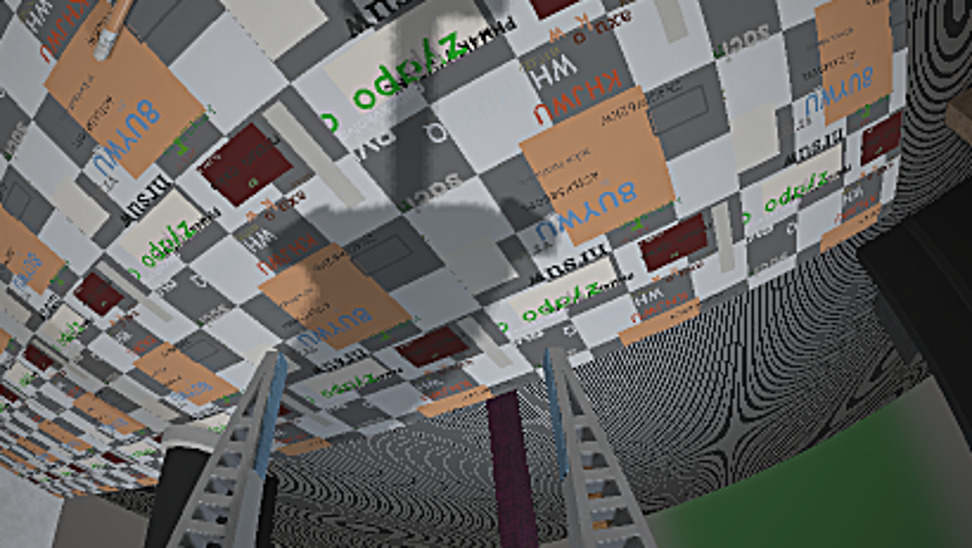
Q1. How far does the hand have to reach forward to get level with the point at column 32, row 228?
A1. 9.3 cm

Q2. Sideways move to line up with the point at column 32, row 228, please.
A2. left: 24.3 cm

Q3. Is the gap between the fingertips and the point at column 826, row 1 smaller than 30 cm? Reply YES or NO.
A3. YES

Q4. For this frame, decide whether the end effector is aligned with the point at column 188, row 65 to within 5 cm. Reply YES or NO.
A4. NO

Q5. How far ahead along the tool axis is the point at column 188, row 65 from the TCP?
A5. 9.8 cm

